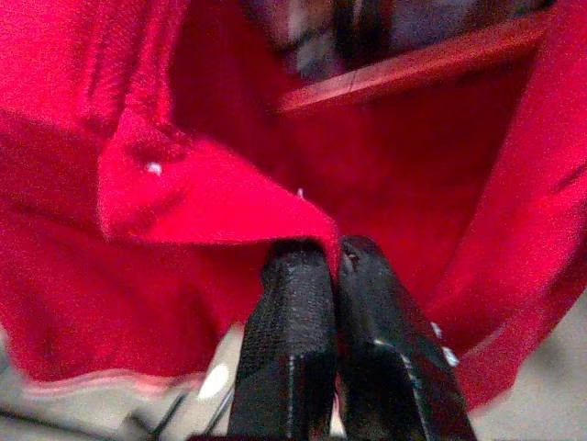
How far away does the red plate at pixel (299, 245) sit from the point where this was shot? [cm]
Not visible.
Find a red shirt. Give the pixel, then the depth in cm.
(212, 203), 7.6 centimetres
